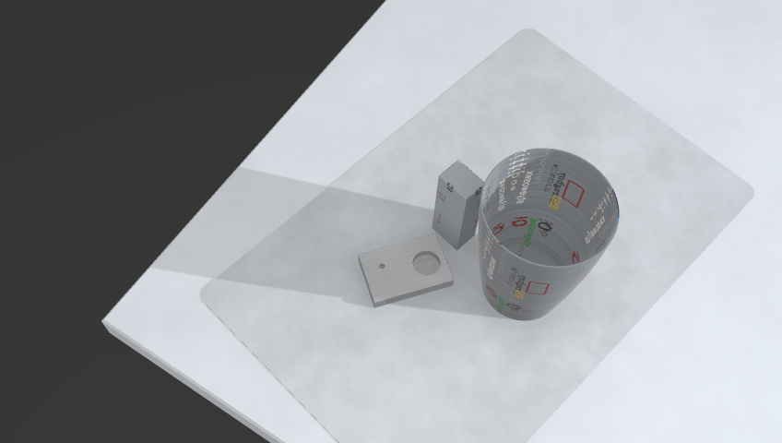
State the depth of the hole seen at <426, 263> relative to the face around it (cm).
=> 0.7
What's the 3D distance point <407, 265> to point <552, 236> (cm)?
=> 12.1
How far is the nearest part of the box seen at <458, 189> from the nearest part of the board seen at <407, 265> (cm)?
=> 0.6
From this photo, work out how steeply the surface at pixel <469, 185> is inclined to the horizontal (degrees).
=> 0
